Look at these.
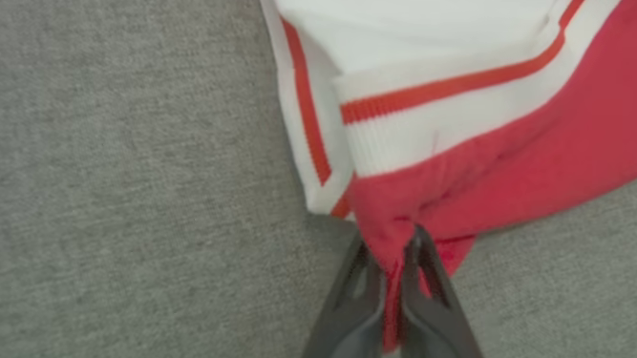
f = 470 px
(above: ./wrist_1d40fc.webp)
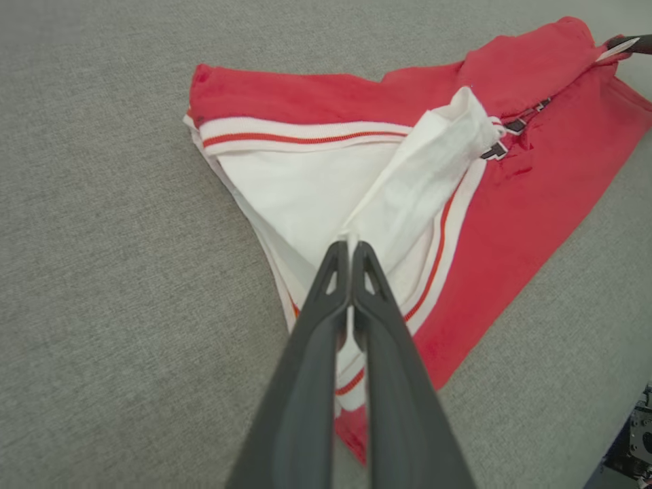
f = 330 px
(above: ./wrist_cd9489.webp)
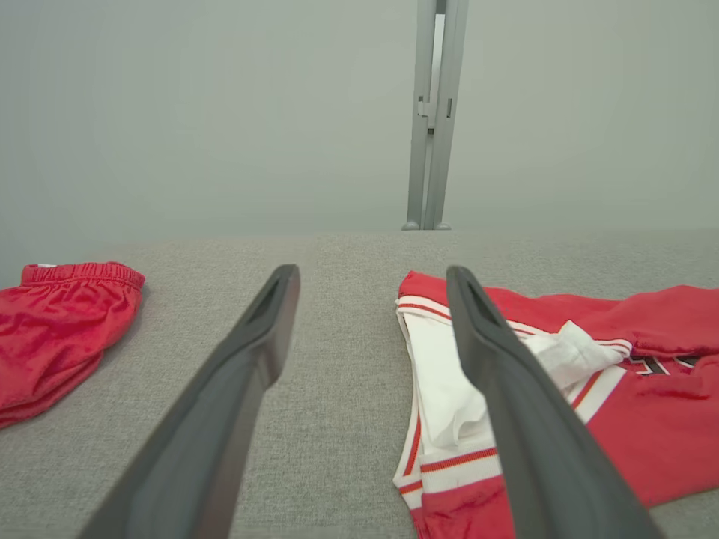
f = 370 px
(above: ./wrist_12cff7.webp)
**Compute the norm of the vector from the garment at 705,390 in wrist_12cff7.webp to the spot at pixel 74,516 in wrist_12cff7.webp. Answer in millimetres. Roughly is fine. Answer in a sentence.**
The segment joining the garment at 705,390 in wrist_12cff7.webp and the spot at pixel 74,516 in wrist_12cff7.webp has a length of 400mm.

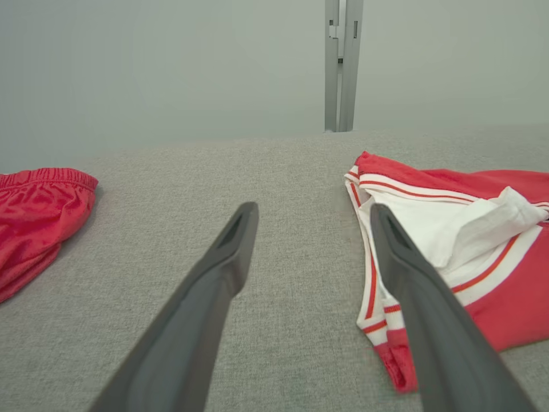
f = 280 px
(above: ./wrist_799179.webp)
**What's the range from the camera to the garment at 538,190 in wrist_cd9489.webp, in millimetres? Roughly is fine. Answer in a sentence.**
The range from the camera to the garment at 538,190 in wrist_cd9489.webp is 224mm.

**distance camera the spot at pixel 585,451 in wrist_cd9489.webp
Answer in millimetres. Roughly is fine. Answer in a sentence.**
Looking through the camera, the spot at pixel 585,451 in wrist_cd9489.webp is about 182mm away.

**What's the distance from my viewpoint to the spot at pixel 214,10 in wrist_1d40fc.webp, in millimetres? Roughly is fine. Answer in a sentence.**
The distance from the camera to the spot at pixel 214,10 in wrist_1d40fc.webp is 137mm.

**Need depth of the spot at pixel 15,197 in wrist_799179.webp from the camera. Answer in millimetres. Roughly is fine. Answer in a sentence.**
The estimated depth of the spot at pixel 15,197 in wrist_799179.webp from the camera is 280mm.

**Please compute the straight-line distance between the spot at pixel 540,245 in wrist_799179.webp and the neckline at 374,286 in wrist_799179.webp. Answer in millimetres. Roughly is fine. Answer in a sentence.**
The segment joining the spot at pixel 540,245 in wrist_799179.webp and the neckline at 374,286 in wrist_799179.webp has a length of 143mm.

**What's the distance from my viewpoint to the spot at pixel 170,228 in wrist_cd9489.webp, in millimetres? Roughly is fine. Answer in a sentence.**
The distance between the camera and the spot at pixel 170,228 in wrist_cd9489.webp comes out to 164mm.

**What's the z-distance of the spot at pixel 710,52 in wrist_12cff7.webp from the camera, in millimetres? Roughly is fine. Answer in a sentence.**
The distance between the lens and the spot at pixel 710,52 in wrist_12cff7.webp is 665mm.

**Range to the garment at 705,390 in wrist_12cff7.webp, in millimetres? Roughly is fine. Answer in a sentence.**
In camera coordinates, the garment at 705,390 in wrist_12cff7.webp has a depth of 242mm.

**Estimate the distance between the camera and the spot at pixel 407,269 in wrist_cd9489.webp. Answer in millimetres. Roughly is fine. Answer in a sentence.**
The depth of the spot at pixel 407,269 in wrist_cd9489.webp is 171mm.

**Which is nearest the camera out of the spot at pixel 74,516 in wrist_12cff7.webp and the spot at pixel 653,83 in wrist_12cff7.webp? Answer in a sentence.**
Comparing the spot at pixel 74,516 in wrist_12cff7.webp and the spot at pixel 653,83 in wrist_12cff7.webp, the smaller distance from the camera belongs to the spot at pixel 74,516 in wrist_12cff7.webp.

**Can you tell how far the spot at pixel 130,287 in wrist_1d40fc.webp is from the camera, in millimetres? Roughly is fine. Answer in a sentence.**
The spot at pixel 130,287 in wrist_1d40fc.webp lies at roughly 111mm from the camera.

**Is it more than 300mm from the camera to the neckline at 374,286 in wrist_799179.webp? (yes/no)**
No

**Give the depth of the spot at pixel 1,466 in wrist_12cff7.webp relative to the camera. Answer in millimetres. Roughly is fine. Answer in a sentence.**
The scene depth at the spot at pixel 1,466 in wrist_12cff7.webp is 218mm.

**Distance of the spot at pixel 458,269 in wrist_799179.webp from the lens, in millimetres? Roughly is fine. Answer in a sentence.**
Looking through the camera, the spot at pixel 458,269 in wrist_799179.webp is about 200mm away.

